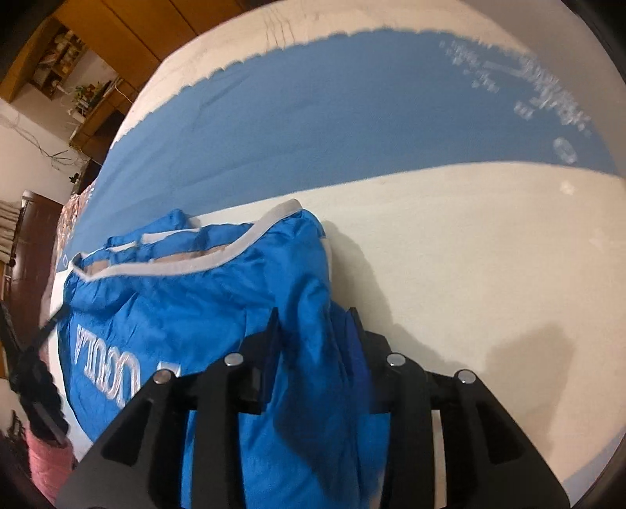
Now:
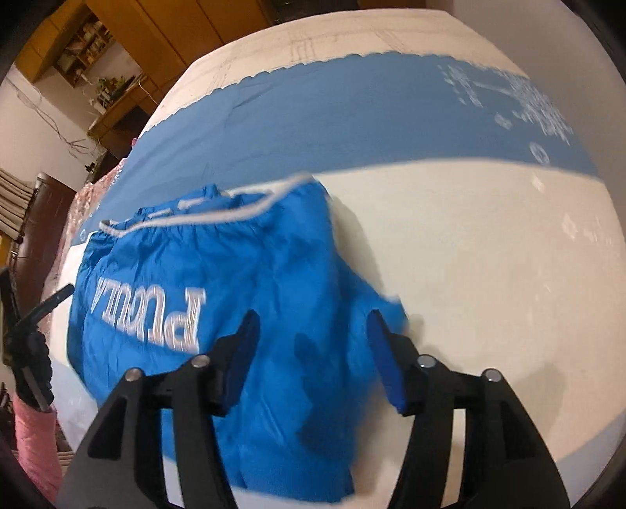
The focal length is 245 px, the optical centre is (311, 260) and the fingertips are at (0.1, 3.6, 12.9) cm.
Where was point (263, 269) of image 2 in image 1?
[240, 333]
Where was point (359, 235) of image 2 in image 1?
[358, 264]
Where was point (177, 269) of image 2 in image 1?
[147, 332]
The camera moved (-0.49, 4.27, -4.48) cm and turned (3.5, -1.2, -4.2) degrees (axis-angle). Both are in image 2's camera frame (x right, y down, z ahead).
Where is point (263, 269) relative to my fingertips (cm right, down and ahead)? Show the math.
Match in image 1: (240, 333)
Lens distortion: small
Without the rotation = (240, 333) rotated by (-3.5, 1.2, 4.2) degrees = (238, 344)
Shift in y = 344 − 269 = 75 px
Pixels from centre = 344 − 260 = 84 px
Depth = (focal length × move down − pixels from centre × move ahead) / shift = (245 × 4.27 − 84 × (-4.48)) / 75 = (1046.15 − (-376.32)) / 75 = 1422.47 / 75 = 19.0 cm
Right of the camera ≈ -3.9 cm
Down from the camera ≈ 0.7 cm
Offset = (right, down, depth) − fingertips = (-3.9, 0.7, 19.0) − (0.1, 3.6, 12.9) = (-4.0, -2.9, 6.1) cm
Between the fingers? no
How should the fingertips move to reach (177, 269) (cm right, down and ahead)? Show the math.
Match in image 1: (147, 332)
Lens distortion: too large to triangulate
Estimated depth ≈ 20.9 cm
Right of the camera ≈ -12.8 cm
Down from the camera ≈ 0.9 cm
Offset = (right, down, depth) − fingertips = (-12.8, 0.9, 20.9) − (0.1, 3.6, 12.9) = (-12.9, -2.7, 8.0) cm
Between the fingers? no
